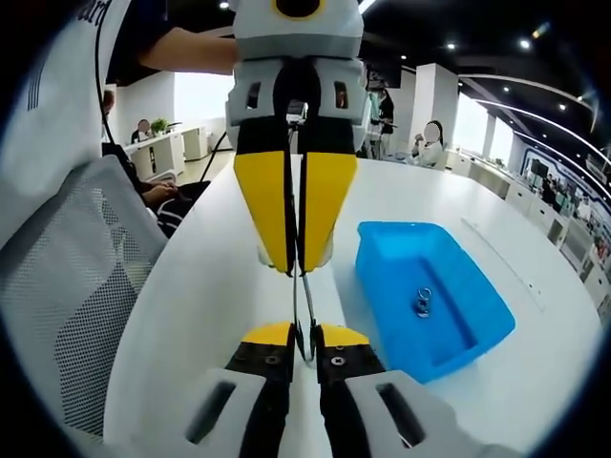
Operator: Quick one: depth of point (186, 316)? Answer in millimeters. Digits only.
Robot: 154
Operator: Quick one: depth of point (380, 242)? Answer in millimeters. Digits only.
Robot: 218
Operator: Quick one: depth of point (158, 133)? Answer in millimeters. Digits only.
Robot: 2390
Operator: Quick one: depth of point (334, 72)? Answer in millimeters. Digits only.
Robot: 90
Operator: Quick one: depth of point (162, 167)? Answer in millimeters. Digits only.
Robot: 2493
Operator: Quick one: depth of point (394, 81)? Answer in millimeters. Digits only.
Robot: 1244
